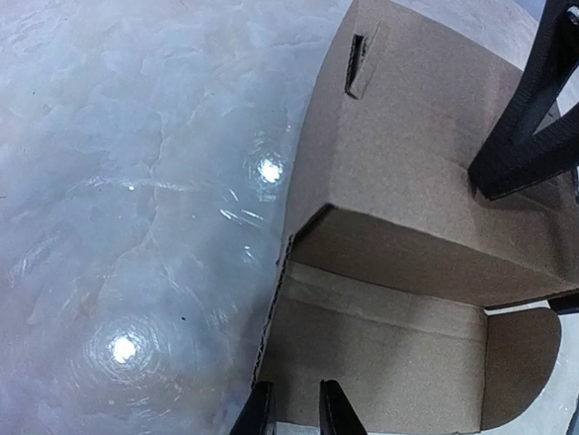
Q: Find the distance between the spot at column 87, row 258 and the camera. Give it in inches. Format: JSON
A: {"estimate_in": 4.6}
Q: Find the distance between the spot at column 61, row 253 and the camera. Give it in inches. Format: JSON
A: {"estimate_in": 4.5}
Q: Find the distance between the spot at column 226, row 66 and the camera. Give it in inches. Format: JSON
A: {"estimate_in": 6.6}
